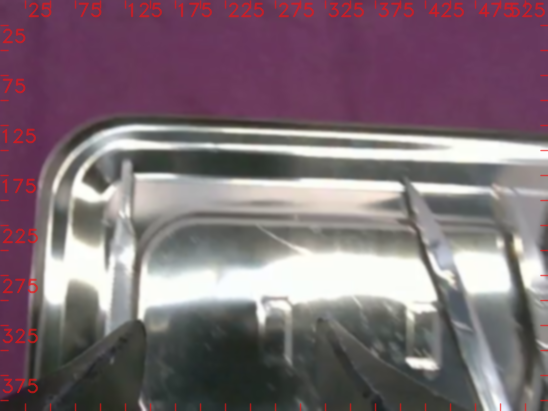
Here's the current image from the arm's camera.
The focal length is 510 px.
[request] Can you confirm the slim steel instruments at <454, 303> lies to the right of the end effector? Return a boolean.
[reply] True
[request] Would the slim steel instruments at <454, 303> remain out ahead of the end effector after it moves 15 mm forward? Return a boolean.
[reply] True
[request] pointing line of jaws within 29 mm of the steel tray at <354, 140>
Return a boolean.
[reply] False
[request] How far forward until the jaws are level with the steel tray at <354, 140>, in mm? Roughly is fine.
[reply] About 87 mm.
